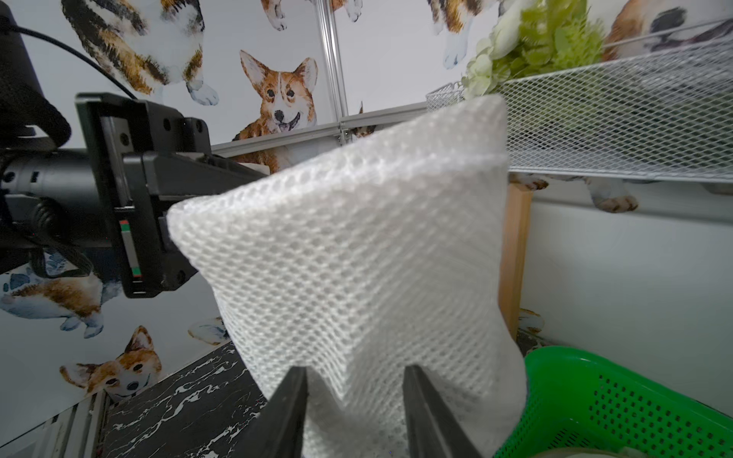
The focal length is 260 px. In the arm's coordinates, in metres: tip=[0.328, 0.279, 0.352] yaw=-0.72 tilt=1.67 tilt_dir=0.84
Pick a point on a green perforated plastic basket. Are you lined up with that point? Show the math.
Green perforated plastic basket: at (594, 406)
Where the gripper would land if lowered straight down: (357, 378)
Gap right in the picture ≈ 0.285 m
Gap up in the picture ≈ 0.180 m (as if seen from straight overhead; perspective puts the point's pixel below the landing spot)
Picture right, in the arm's axes = (cos(yaw), sin(yaw)) = (cos(-0.72), sin(-0.72)) = (0.752, -0.659)
Picture up, in the arm's axes = (-sin(yaw), cos(yaw)) = (0.659, 0.752)
Move = gap right × picture right + gap up × picture up = 0.285 × (0.752, -0.659) + 0.180 × (0.659, 0.752) = (0.333, -0.052) m
Goal = tip + move = (0.328, 0.279) + (0.333, -0.052) = (0.661, 0.227) m
Length of the move = √(0.333² + (-0.052)²) = 0.337 m
Lined up (within 0.02 m)? 0.337 ≥ 0.02, so no
